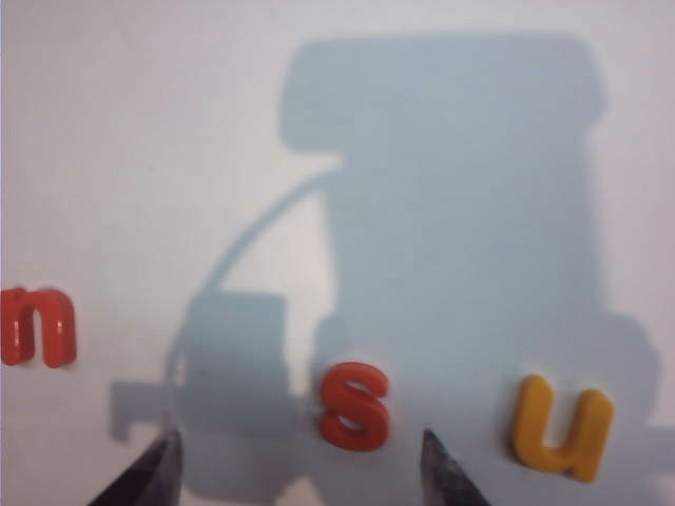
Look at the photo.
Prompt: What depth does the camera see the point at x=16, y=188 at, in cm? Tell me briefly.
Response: The point at x=16, y=188 is at a depth of 14.9 cm.

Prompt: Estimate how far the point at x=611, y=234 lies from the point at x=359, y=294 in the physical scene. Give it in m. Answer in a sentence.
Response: The segment joining the point at x=359, y=294 and the point at x=611, y=234 has a length of 0.067 m.

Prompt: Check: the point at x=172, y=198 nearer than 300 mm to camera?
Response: Yes.

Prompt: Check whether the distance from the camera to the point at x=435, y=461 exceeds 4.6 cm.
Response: Yes.

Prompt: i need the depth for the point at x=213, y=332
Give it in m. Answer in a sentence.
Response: The point at x=213, y=332 lies at roughly 0.143 m from the camera.

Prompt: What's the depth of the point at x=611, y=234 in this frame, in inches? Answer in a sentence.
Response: The z-distance from the camera to the point at x=611, y=234 is 4.9 in.

